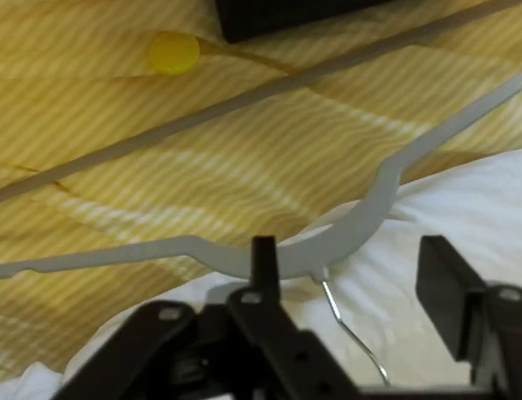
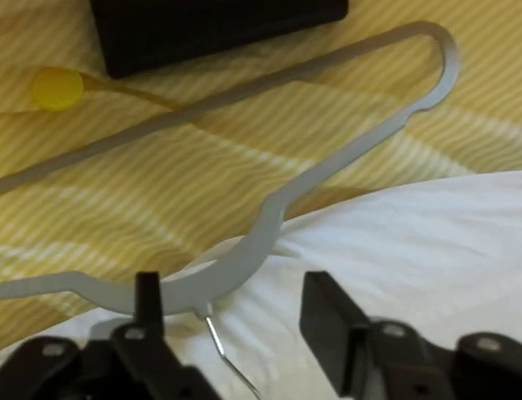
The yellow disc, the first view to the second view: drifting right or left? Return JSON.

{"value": "left"}

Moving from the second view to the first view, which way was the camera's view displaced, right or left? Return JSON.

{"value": "left"}

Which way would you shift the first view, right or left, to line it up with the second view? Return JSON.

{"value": "left"}

